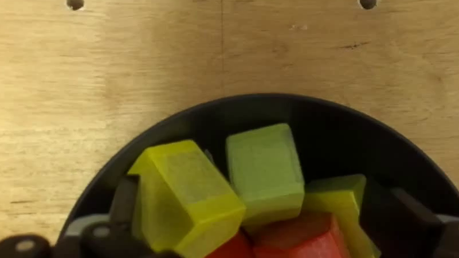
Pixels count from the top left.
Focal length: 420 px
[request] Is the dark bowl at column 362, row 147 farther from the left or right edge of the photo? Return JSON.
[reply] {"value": "left"}
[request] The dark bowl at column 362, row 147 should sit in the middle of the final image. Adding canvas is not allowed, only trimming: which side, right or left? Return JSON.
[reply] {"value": "left"}
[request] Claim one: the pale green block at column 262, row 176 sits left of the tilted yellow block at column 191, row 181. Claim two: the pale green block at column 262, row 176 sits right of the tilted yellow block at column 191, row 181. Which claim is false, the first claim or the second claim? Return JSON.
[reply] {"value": "the first claim"}
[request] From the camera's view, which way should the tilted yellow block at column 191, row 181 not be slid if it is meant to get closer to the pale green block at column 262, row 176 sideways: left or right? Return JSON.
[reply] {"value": "left"}
